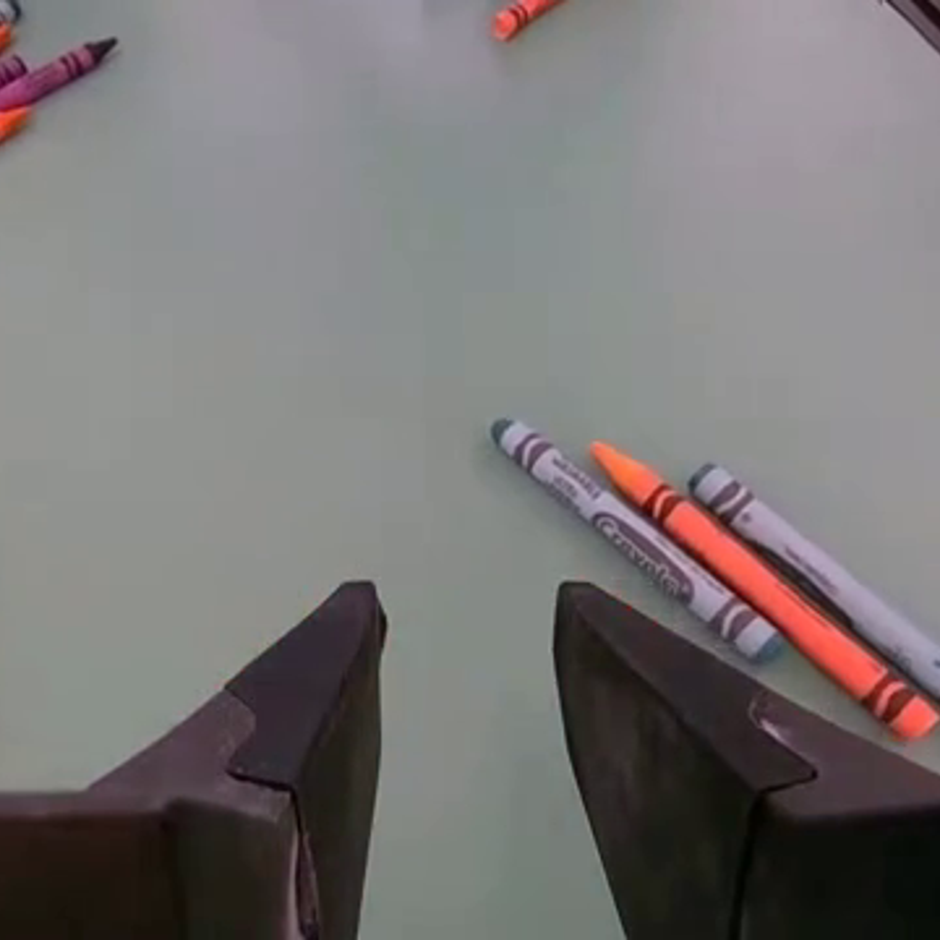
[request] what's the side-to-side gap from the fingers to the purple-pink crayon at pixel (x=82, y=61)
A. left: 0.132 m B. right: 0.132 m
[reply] A.
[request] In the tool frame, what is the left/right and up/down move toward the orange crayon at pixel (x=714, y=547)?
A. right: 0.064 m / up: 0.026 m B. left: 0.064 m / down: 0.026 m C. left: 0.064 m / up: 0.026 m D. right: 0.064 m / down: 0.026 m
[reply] D.
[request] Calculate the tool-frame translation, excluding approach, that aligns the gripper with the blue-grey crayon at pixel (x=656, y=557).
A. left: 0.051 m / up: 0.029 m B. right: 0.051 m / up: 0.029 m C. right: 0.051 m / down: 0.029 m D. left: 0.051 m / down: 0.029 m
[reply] C.
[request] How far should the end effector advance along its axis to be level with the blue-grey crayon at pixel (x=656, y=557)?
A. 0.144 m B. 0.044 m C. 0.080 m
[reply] C.
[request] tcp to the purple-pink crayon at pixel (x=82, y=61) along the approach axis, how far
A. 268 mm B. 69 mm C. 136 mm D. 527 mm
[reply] A.
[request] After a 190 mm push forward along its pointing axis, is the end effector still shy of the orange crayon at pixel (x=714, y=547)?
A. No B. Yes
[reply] A.
